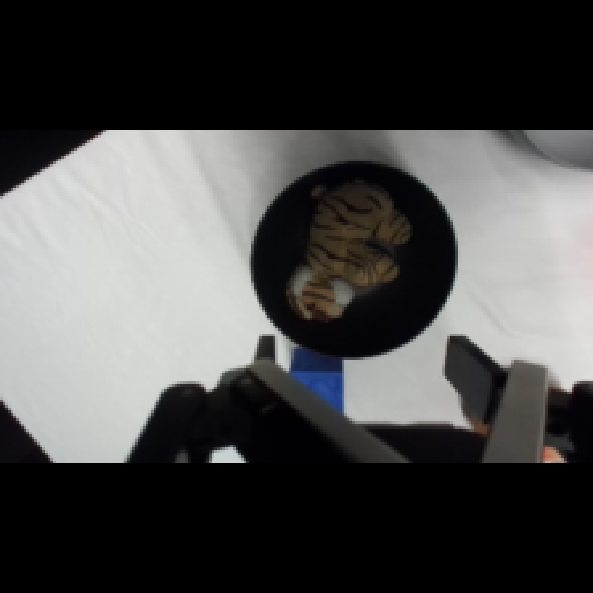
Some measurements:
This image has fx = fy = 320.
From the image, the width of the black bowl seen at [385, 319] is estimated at 7 inches.
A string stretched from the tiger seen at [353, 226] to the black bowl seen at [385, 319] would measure 4 inches.
